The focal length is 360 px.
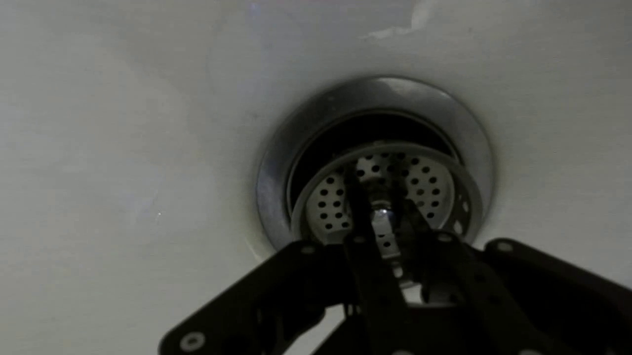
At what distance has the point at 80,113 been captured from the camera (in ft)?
0.483

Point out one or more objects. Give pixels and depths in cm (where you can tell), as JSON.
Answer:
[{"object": "round metal sink strainer", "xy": [328, 204], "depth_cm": 17.5}, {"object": "drain ring", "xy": [277, 184]}]

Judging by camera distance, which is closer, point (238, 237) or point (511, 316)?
point (511, 316)

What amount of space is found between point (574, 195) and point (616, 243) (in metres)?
0.041

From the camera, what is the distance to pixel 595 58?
14.7 centimetres

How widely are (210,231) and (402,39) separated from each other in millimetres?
121

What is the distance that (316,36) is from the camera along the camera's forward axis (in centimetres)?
14.0

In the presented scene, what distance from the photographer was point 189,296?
0.621 feet

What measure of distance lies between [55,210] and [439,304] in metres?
0.167

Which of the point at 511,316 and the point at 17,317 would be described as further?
the point at 17,317

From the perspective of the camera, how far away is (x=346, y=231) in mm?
184

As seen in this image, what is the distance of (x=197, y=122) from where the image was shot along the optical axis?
0.152 m

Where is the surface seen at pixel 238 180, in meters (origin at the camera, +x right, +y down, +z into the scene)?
(-0.036, 0.001, 0.164)

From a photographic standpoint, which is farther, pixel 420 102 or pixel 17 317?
pixel 17 317

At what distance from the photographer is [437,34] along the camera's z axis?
0.141 meters

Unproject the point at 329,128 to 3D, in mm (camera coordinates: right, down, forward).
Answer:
(5, -22, 155)

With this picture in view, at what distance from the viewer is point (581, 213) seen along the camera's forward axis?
0.179m

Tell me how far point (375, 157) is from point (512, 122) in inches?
2.43
